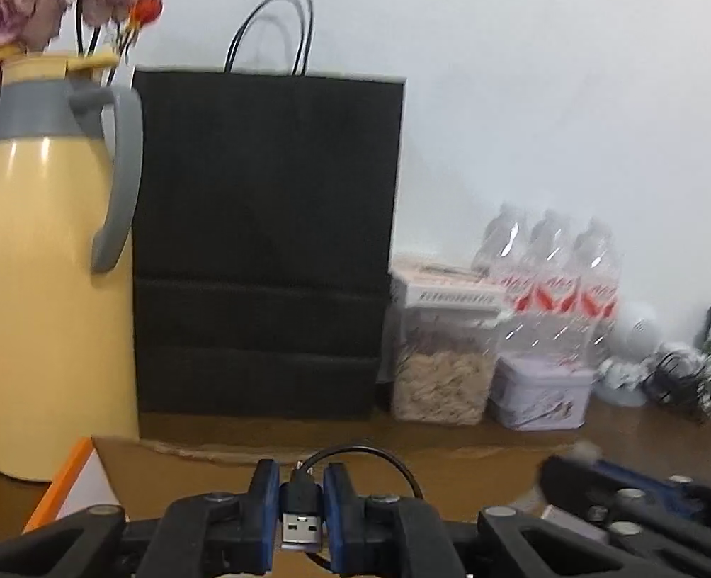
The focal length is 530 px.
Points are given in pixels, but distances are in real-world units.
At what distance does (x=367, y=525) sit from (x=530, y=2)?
0.654 m

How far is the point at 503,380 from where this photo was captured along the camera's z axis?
1.770 ft

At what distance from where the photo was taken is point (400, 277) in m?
0.471

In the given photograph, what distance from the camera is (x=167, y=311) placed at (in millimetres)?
467

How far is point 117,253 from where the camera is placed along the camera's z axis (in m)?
0.322

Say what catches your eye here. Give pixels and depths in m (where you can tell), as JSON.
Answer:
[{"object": "orange-edged cardboard box", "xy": [62, 487], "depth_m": 0.221}, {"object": "yellow jug", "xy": [52, 324], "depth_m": 0.313}, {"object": "black paper bag", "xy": [268, 239], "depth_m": 0.472}, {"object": "black USB cable", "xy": [304, 519]}]

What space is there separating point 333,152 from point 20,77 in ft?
0.887

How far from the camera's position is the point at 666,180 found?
25.21 inches

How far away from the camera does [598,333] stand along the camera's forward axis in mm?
612

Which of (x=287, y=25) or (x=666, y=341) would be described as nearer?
(x=287, y=25)

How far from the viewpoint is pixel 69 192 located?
31.2cm

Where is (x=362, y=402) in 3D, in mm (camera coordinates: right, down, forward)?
(7, 109, 505)

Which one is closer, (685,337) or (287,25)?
(287,25)

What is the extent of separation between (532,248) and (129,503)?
0.513m

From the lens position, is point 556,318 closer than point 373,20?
No

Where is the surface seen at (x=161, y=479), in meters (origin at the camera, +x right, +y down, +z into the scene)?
(-0.116, 0.113, 0.288)

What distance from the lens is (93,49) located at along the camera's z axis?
38.3 centimetres

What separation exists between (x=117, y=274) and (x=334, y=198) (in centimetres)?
20.5
